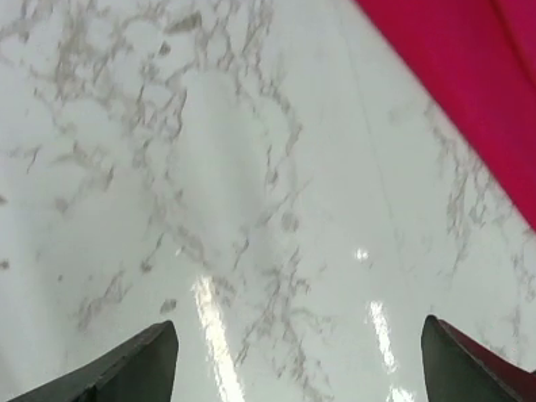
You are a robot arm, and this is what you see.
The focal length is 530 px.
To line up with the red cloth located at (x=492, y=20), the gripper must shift right.
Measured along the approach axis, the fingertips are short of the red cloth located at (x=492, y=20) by three hundred forty-seven millimetres.
